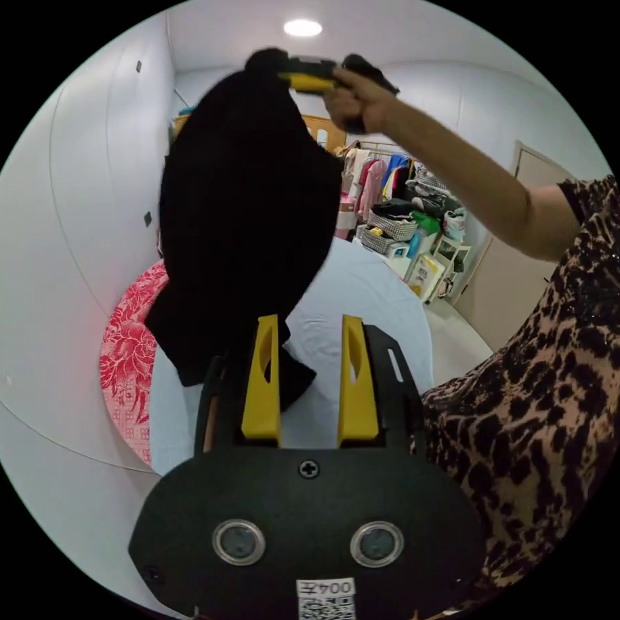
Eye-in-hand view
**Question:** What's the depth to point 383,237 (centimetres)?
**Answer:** Somewhere near 178.1 centimetres.

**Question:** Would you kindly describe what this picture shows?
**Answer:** A person in a leopard-print garment uses a hand-held gripper to lift a black cloth item above a covered table, with clothes and baskets in the background.

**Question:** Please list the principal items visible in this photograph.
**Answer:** Gripper, black cloth item, table, clothing rack, baskets, door, ceiling light

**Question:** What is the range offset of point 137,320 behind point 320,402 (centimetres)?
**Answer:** Looks like 13.1 centimetres.

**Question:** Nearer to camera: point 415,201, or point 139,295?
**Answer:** Point 139,295, by the look of it.

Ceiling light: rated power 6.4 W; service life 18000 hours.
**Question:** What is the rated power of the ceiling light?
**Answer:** 6.4 W

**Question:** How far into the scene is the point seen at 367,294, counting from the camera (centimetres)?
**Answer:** Roughly 77.3 centimetres.

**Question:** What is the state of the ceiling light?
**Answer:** The ceiling light is switched on.

